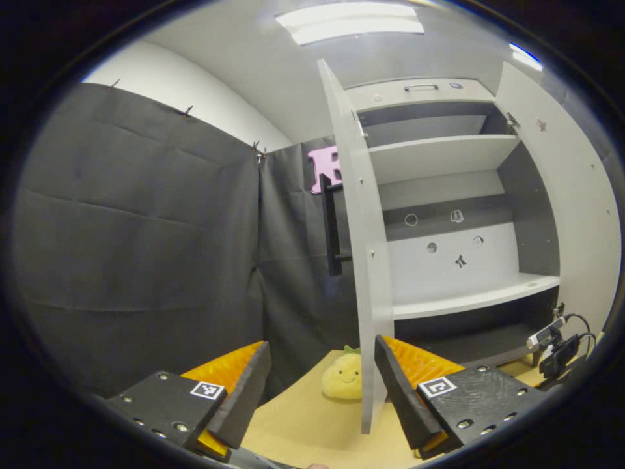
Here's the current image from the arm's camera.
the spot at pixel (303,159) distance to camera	101 cm.
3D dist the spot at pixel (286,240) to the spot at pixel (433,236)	62 cm.
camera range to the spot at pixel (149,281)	65 cm.
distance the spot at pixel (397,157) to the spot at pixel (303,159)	57 cm.
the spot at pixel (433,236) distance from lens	62 cm.
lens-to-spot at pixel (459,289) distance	57 cm.
